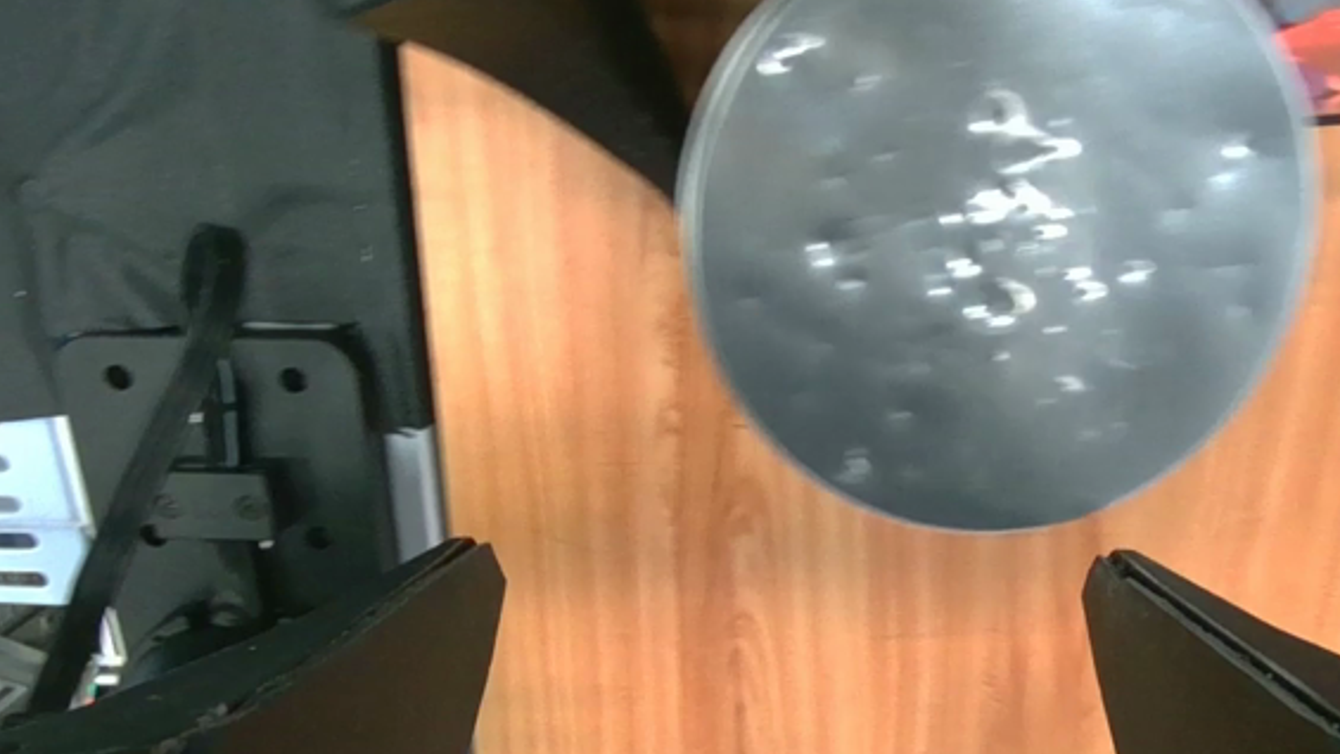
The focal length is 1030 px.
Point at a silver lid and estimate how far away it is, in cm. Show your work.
Pixel: (999, 181)
Endpoints: (714, 354), (1289, 66)
Size in pixels = sqrt((1289 - 714)^2 + (354 - 66)^2) = 643 px
Actual size: about 8.3 cm
Distance = focal length * actual size / size in pixels = 1030 * 8.3 / 643 = 13.3 cm
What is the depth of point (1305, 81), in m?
0.207
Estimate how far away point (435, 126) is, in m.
0.227
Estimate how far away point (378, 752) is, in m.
0.109
